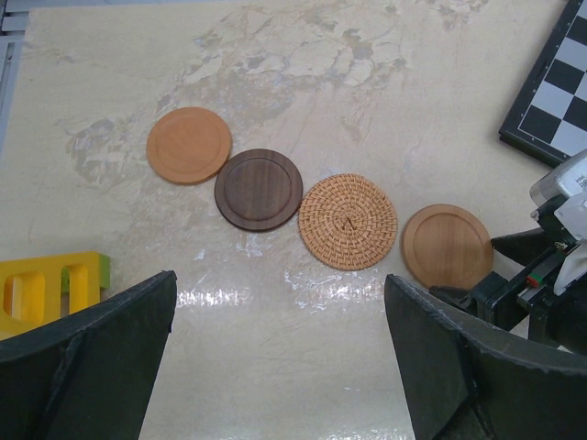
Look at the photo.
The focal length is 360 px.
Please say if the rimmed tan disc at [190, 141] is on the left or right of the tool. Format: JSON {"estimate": "left"}
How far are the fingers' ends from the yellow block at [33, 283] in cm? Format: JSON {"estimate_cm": 20.3}
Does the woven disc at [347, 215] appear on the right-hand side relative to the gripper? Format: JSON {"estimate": true}
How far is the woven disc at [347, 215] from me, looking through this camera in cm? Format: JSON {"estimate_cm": 35.6}
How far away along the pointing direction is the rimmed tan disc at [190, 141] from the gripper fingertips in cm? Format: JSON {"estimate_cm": 23.6}
